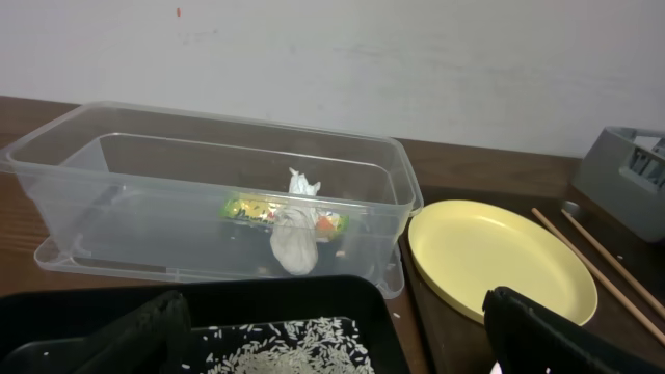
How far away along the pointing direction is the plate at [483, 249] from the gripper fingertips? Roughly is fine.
24 centimeters
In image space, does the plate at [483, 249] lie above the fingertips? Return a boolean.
true
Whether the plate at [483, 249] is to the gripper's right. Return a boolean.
true
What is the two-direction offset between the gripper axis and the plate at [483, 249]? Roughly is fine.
right 17 centimeters, down 16 centimeters
